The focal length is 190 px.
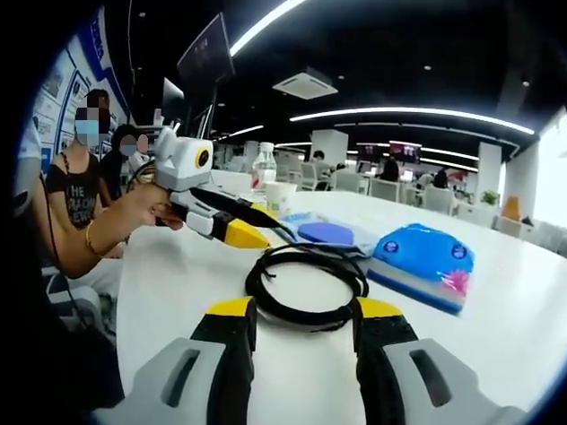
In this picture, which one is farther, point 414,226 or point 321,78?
point 321,78

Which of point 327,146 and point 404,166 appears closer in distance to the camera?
point 404,166

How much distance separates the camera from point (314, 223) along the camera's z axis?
37.3cm

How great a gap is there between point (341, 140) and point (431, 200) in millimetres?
2842

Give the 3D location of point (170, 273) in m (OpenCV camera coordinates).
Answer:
(-0.138, 0.071, 0.190)

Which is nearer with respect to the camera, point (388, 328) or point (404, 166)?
point (388, 328)

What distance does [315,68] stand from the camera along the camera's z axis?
8.160ft

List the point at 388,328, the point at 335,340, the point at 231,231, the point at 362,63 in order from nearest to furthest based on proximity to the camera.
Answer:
1. the point at 388,328
2. the point at 335,340
3. the point at 231,231
4. the point at 362,63

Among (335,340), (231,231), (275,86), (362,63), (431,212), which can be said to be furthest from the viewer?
(275,86)

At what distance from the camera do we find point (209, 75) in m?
0.70

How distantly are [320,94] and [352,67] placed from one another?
0.99 m

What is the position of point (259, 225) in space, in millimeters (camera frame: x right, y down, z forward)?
(-34, 18, 269)

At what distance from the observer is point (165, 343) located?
96 mm

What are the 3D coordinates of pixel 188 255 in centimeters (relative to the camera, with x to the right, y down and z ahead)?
(-13.4, 6.0, 23.8)

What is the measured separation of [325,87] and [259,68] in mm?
1229

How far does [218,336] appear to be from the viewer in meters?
0.07

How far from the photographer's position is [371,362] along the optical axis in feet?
0.15

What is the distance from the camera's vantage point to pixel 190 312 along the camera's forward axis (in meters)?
0.14

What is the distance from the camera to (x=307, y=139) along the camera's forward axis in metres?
4.63

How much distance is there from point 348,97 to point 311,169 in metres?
1.78

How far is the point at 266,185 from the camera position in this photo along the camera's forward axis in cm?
42.4

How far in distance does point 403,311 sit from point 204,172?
29.6cm

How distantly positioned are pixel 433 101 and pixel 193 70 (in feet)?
12.73
